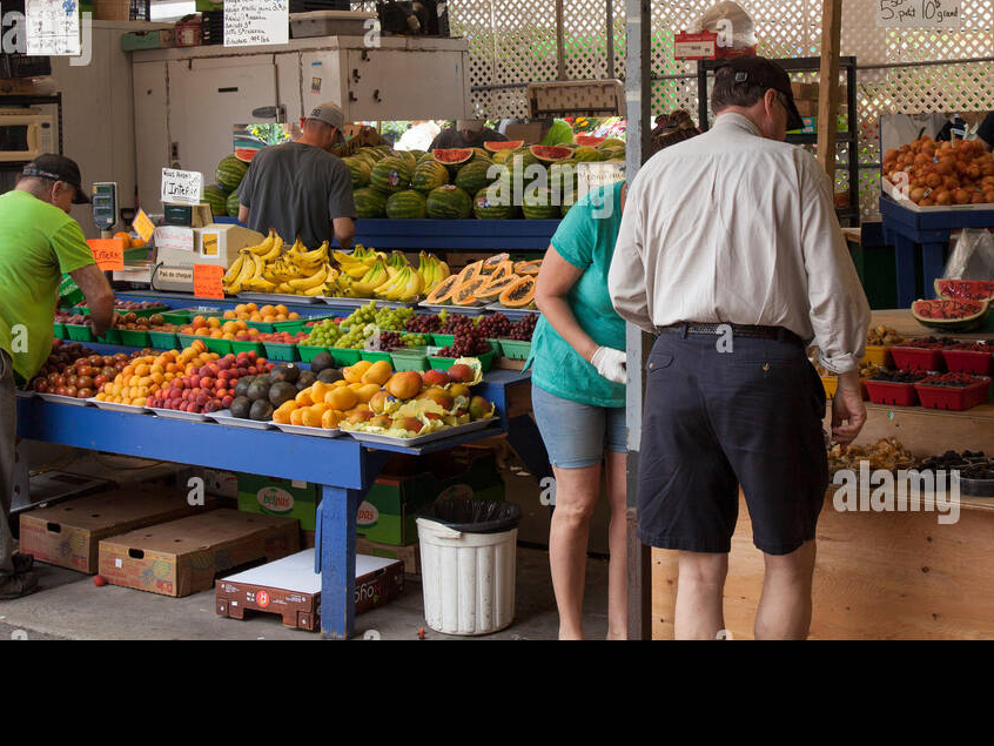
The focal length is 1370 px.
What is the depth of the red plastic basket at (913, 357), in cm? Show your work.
Opposite edges: (891, 357), (942, 360)
True size ≈ 16.9 cm
Size in the image = √((942 - 891)² + (360 - 357)²) = 51 px
Distance = focal length × true size / size in the image = 1370 × 16.9 / 51 = 454.0 cm
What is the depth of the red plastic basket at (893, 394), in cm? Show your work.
Opposite edges: (865, 391), (916, 395)
True size ≈ 16.3 cm
Size in the image = √((916 - 865)² + (395 - 391)²) = 51 px
Distance = focal length × true size / size in the image = 1370 × 16.3 / 51 = 437.9 cm
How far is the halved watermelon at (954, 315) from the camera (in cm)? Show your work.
Opposite edges: (910, 311), (988, 313)
True size ≈ 27.5 cm
Size in the image = √((988 - 910)² + (313 - 311)²) = 78 px
Distance = focal length × true size / size in the image = 1370 × 27.5 / 78 = 483.0 cm
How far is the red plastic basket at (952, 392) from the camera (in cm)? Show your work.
Opposite edges: (916, 393), (990, 388)
True size ≈ 23.0 cm
Size in the image = √((990 - 916)² + (393 - 388)²) = 74 px
Distance = focal length × true size / size in the image = 1370 × 23.0 / 74 = 425.8 cm
